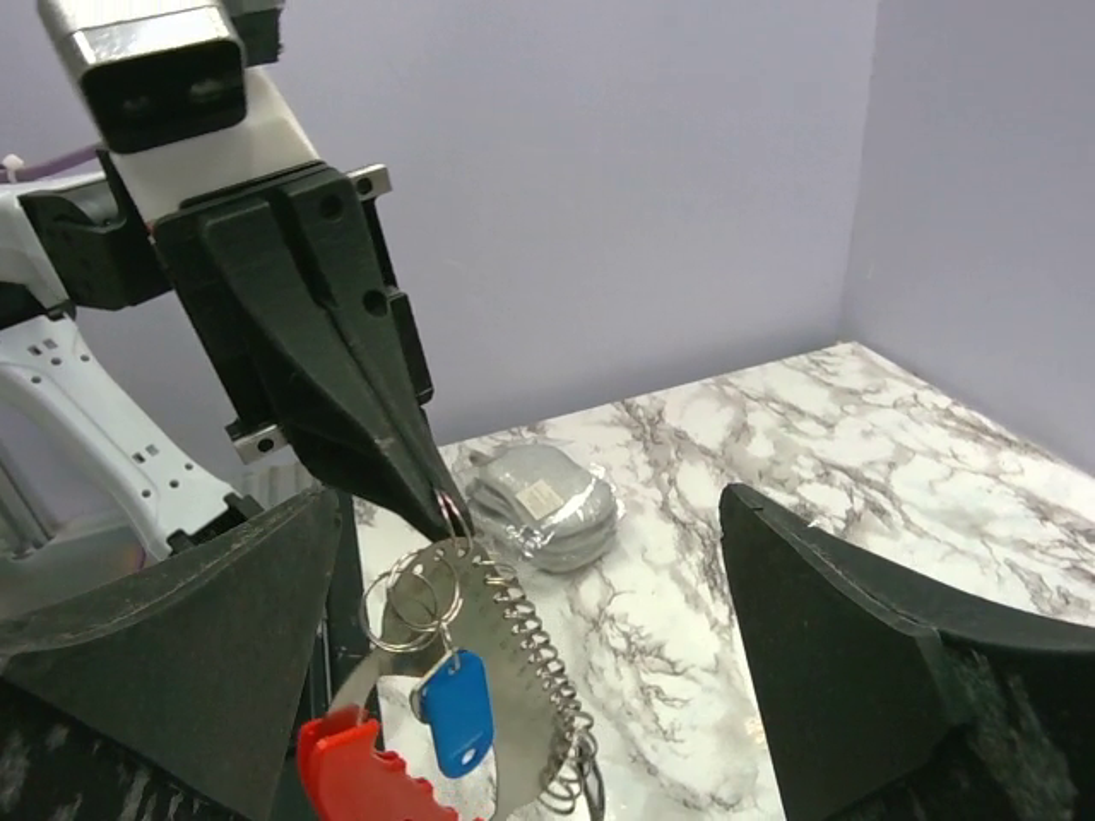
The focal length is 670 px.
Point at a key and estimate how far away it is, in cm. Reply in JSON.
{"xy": [450, 700], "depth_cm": 20.1}
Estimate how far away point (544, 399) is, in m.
0.872
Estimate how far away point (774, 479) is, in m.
0.704
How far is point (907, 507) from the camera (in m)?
0.650
